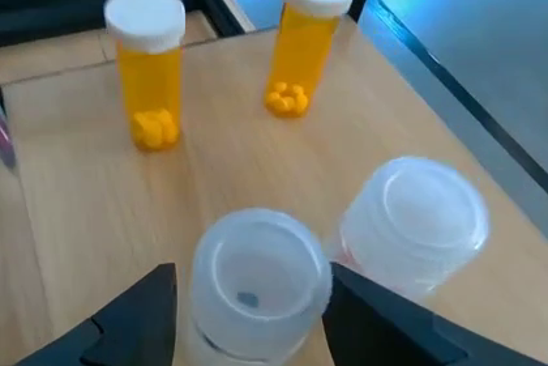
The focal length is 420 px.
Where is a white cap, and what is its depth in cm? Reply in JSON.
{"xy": [144, 8], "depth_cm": 14.1}
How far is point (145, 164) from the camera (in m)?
0.182
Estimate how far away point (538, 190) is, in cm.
148.5
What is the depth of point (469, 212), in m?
0.103
